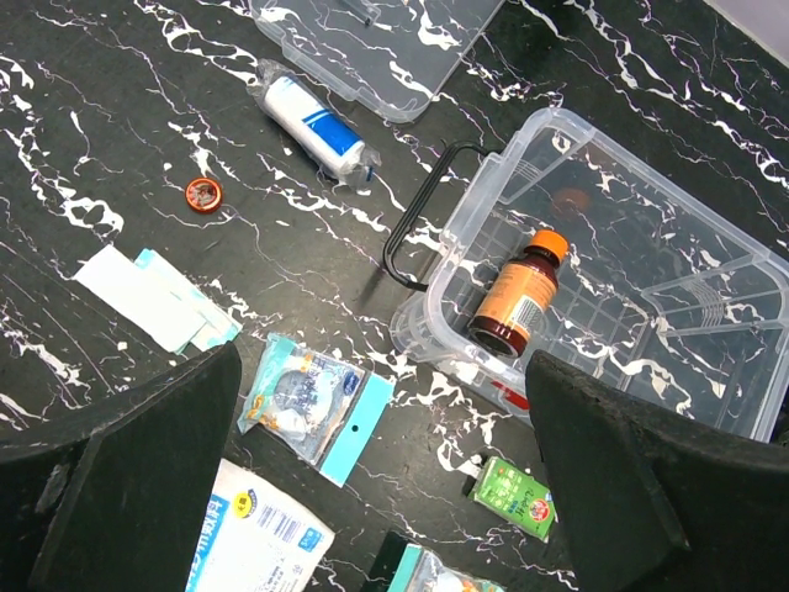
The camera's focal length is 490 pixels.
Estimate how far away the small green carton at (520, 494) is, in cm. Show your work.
True span: about 3.4 cm
Opposite edges: (506, 519), (531, 477)
Span in pixels = sqrt((531 - 506)^2 + (519 - 477)^2) = 49 px
Depth = focal length * true span / span in pixels = 490 * 3.4 / 49 = 34.0 cm
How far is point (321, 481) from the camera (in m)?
0.344
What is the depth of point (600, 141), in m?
0.292
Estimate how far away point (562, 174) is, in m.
0.335
